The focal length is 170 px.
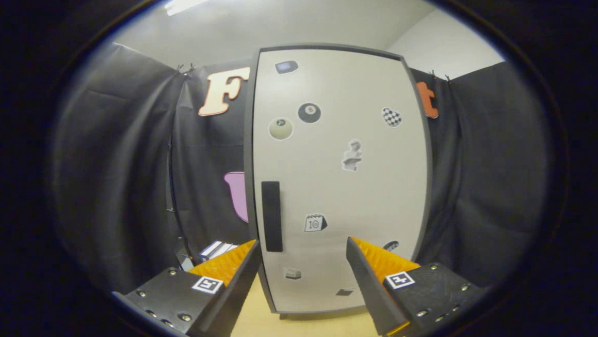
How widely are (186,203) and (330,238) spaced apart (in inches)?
33.45

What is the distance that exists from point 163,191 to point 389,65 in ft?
3.912

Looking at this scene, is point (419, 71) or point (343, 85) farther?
point (419, 71)

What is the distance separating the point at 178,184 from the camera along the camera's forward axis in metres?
0.777

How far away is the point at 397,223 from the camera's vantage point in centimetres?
28.7

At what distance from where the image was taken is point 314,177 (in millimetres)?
294

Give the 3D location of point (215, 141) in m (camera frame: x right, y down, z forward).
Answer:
(-0.432, -0.164, 0.792)

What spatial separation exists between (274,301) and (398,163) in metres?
0.494

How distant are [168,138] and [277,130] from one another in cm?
88.6

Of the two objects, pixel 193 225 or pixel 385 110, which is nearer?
pixel 385 110

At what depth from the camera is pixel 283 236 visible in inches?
11.57

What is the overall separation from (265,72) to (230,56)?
875 mm

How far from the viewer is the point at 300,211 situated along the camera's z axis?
29.4cm

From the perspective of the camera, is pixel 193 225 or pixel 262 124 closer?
pixel 262 124

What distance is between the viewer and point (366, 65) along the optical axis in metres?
0.297

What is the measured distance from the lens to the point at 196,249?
2.519 ft

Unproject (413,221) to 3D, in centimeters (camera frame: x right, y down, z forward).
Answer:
(24.5, 12.9, 28.6)

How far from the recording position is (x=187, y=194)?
78.1 cm

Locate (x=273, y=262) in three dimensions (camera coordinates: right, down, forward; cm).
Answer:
(-5.6, 22.2, 29.8)

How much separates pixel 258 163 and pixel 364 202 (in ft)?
0.686

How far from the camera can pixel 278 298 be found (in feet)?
1.021
